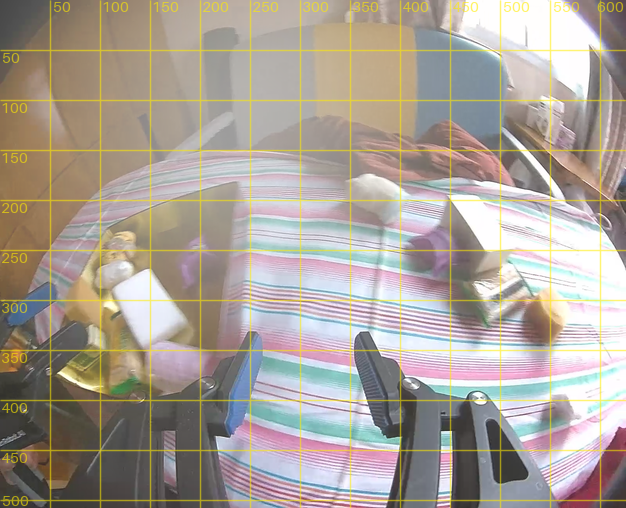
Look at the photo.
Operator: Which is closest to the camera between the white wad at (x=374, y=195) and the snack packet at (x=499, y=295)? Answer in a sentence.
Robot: Pretty sure it's the snack packet.
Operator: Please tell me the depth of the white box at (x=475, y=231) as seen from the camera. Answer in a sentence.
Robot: The white box at (x=475, y=231) sits about 219 mm away.
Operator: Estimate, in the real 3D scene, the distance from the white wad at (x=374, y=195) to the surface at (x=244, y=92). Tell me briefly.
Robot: About 905 mm.
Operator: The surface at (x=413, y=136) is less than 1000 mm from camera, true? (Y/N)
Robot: Y.
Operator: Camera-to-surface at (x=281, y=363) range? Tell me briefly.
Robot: Looks like 205 mm.
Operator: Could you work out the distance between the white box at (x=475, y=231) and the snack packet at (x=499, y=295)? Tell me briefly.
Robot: Approximately 77 mm.
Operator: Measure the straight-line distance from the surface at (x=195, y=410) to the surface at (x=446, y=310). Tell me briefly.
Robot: Estimated: 240 mm.
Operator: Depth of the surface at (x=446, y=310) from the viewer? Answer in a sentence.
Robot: It's 219 mm away.
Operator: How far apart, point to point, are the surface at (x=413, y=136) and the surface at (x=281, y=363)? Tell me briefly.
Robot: approx 899 mm
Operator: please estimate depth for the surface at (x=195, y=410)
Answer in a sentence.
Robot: I'd estimate 62 mm.
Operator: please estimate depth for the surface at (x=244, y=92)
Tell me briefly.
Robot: 781 mm or so.
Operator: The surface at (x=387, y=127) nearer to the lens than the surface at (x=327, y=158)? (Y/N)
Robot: N.
